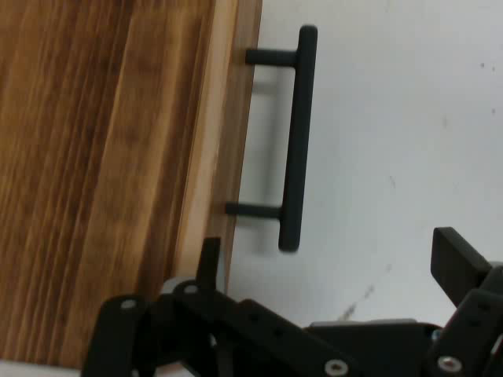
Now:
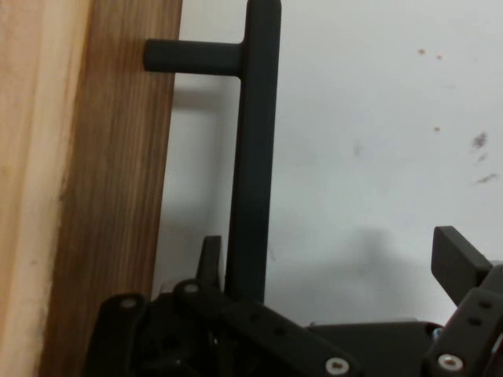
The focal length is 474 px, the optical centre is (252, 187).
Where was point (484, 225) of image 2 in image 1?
out of view
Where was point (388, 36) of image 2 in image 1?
[466, 66]
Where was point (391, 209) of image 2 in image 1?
[469, 168]
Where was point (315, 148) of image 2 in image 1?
[422, 130]
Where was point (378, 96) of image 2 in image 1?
[460, 102]
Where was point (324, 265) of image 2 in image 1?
[429, 198]
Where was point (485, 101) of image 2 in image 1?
out of view
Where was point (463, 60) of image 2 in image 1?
out of view
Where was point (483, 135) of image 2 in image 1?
out of view
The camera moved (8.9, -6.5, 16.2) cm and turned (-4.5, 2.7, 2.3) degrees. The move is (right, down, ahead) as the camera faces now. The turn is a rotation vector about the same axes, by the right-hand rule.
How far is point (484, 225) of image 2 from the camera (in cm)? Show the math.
In image 1: out of view, so can't triangulate
Estimated depth ≈ 23.6 cm
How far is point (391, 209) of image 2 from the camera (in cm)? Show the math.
In image 1: (469, 168)
Lens distortion: small
Corrected for the turn = (469, 168) rotated by (4.5, -2.7, -2.3) degrees = (442, 123)
Parallax in y = 123 − 209 = -86 px
Pixels from centre = 123 − 187 = -64 px
Depth = (focal length × move down − pixels from centre × move ahead) ÷ parallax = (474 × (-6.5) − (-64) × 16.2) ÷ (-86) = (-3081 − (-1036.8)) ÷ (-86) = -2044.2 ÷ (-86) = 23.8 cm
